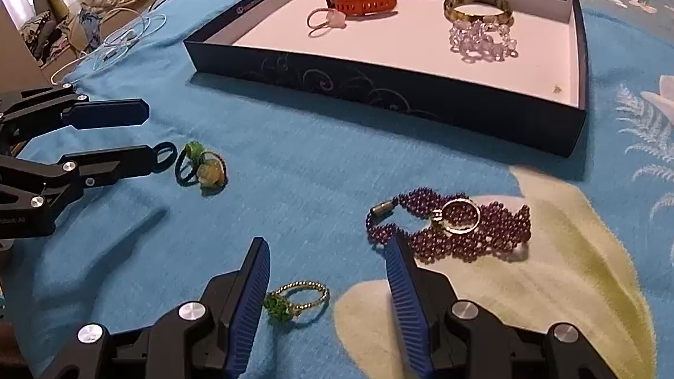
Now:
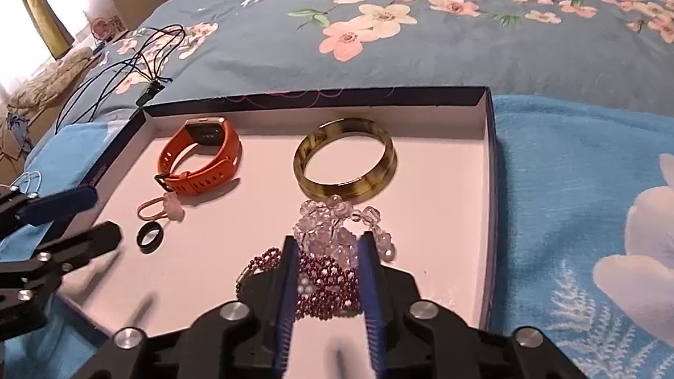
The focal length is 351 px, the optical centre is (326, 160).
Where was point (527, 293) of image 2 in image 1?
[601, 91]
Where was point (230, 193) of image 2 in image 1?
[389, 17]
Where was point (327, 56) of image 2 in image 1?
out of view
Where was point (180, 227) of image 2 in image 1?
[343, 31]
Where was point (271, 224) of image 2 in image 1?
[427, 32]
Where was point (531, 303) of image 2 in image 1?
[604, 95]
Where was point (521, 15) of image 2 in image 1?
out of view
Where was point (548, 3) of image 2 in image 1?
out of view
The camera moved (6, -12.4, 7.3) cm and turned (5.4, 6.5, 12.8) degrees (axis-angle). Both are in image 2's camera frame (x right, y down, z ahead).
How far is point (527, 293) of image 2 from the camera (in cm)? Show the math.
In image 1: (601, 91)
Lens distortion: too large to triangulate
Depth by eye ≈ 12.7 cm
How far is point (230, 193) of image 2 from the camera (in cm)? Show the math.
In image 1: (389, 17)
Lens distortion: too large to triangulate
Depth by eye ≈ 22.5 cm
